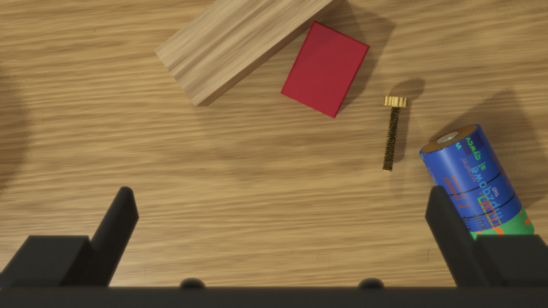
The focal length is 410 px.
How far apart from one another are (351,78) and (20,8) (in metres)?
0.200

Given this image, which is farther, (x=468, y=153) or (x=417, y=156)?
(x=417, y=156)

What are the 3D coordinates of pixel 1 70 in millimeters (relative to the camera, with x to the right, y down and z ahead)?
(-166, -51, 251)

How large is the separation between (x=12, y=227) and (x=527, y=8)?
1.080 feet

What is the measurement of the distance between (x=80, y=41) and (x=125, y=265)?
0.456 ft

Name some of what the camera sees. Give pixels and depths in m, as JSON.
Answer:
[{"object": "block", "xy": [324, 69], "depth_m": 0.216}, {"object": "battery", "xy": [476, 182], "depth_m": 0.202}, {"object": "bolt", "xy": [392, 127], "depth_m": 0.226}]

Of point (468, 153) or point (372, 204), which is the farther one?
point (372, 204)

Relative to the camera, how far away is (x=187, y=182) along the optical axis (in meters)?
0.249

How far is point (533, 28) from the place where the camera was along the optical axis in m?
0.223

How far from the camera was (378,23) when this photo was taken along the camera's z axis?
0.230m

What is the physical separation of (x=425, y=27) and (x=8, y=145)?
25.8 centimetres

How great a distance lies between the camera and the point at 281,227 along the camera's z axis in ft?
0.810

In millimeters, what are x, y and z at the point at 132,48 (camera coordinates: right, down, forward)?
(-83, -62, 243)

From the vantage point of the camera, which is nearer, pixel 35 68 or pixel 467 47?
pixel 467 47

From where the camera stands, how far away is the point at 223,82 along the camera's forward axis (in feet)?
0.702

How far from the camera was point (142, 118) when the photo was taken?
0.247m

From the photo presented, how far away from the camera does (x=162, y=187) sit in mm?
250

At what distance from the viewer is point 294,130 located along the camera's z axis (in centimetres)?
24.0
